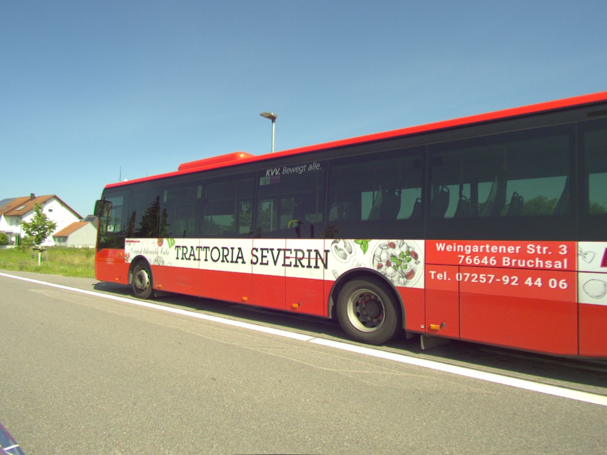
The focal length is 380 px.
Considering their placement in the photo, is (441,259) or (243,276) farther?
(243,276)

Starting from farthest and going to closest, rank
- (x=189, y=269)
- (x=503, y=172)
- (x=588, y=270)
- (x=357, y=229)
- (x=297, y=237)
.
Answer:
(x=189, y=269) > (x=503, y=172) > (x=297, y=237) > (x=357, y=229) > (x=588, y=270)

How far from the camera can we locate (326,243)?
226 inches

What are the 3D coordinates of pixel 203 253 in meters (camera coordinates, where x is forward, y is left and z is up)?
(7.48, 2.00, -0.51)

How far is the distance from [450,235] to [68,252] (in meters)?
71.8

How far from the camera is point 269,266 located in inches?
252

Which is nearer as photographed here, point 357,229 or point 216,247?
point 357,229

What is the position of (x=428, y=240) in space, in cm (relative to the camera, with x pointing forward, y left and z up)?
(485, -155, -16)

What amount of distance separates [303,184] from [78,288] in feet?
23.5

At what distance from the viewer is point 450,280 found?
183 inches

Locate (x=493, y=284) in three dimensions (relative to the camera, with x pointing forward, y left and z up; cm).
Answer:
(440, -213, -62)

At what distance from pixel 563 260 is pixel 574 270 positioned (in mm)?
132

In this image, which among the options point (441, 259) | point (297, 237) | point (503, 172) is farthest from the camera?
point (503, 172)

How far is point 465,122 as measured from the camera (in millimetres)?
4775

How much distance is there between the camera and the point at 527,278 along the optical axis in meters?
4.21

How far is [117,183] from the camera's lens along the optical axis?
32.8 ft

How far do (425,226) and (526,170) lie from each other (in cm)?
251

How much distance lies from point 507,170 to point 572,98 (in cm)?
233

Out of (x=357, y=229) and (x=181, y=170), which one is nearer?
(x=357, y=229)

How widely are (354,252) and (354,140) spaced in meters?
1.62

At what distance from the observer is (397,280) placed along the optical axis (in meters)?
5.33

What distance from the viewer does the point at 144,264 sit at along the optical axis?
29.4 feet

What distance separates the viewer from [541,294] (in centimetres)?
411
